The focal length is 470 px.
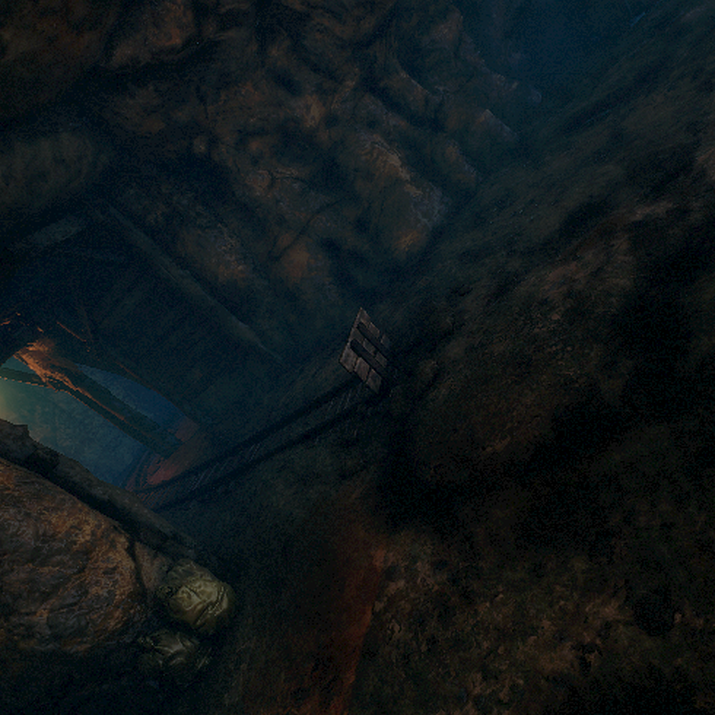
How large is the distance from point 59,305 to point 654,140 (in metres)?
10.3

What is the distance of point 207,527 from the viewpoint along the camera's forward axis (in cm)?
682

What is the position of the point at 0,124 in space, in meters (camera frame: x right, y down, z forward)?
(-4.14, -2.69, 6.10)

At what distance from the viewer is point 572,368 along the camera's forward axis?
138 inches

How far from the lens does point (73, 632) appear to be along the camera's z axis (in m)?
4.22

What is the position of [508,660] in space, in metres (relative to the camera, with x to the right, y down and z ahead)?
(0.81, 1.62, 2.31)

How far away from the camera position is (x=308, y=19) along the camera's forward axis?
8069 millimetres

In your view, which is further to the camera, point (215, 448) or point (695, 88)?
point (215, 448)

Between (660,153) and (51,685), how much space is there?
25.9 ft

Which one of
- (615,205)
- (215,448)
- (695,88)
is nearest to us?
(615,205)

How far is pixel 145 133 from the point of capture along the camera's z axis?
776 centimetres

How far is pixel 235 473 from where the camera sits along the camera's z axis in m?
7.25

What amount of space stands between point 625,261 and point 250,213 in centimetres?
727

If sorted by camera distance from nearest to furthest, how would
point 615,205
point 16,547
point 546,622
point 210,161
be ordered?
1. point 546,622
2. point 16,547
3. point 615,205
4. point 210,161

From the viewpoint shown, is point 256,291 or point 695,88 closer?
point 695,88

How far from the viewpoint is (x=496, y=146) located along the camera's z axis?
31.3 ft

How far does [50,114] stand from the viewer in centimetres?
712

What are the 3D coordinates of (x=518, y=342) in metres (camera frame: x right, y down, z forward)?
(1.46, -0.13, 4.11)

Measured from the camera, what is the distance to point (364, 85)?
9.38 meters

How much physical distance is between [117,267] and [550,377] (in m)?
8.41

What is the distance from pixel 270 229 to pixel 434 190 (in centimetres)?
320

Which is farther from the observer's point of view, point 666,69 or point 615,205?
point 666,69

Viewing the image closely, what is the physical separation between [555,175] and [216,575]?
23.0ft
